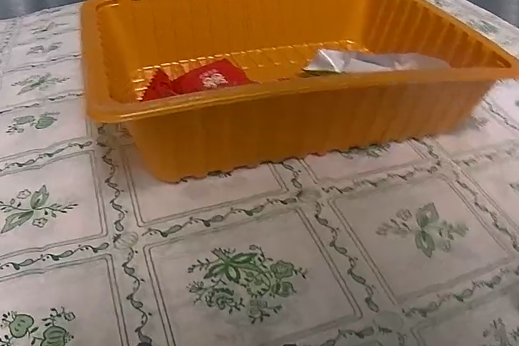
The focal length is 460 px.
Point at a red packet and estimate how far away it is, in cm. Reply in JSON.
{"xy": [218, 74], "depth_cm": 29.3}
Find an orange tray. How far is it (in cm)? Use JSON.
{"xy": [269, 22], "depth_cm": 36.8}
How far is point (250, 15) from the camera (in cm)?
36.1
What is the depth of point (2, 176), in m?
0.271
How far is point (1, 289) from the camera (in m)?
0.211
